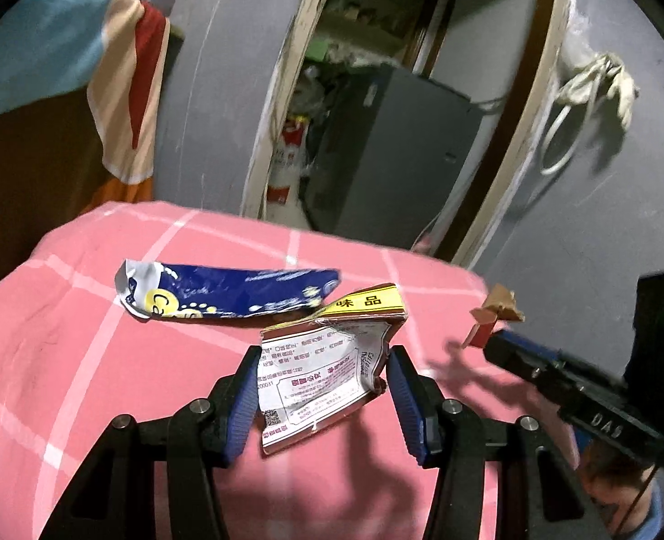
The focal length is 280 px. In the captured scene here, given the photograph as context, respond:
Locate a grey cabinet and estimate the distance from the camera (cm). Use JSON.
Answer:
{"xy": [391, 156], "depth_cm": 98.3}

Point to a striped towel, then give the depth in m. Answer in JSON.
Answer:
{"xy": [127, 87], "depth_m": 0.222}

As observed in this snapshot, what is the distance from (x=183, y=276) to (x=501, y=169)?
92.4cm

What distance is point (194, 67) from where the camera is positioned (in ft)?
1.288

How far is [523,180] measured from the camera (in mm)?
716

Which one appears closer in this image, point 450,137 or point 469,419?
point 469,419

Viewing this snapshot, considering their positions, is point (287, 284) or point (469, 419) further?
point (287, 284)

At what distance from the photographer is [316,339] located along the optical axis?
105 mm

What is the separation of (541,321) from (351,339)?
0.870 metres

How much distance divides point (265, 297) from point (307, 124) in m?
1.483

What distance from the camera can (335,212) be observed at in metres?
1.136

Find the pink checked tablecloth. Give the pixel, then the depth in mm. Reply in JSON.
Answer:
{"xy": [95, 383], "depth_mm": 91}

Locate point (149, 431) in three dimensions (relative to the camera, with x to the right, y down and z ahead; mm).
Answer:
(-57, 50, 62)

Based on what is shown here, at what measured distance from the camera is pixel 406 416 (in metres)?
0.084

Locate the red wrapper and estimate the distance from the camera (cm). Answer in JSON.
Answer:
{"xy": [497, 311], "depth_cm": 15.1}

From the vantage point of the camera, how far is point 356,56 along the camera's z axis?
1.415m

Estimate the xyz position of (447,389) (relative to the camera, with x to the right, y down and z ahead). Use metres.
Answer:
(0.086, 0.087, 0.178)

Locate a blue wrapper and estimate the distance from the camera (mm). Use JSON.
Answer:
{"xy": [232, 289], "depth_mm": 168}

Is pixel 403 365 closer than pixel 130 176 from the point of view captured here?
Yes

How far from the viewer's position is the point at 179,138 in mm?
475

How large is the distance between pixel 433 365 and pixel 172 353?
181 millimetres

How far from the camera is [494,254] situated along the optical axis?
0.881 metres
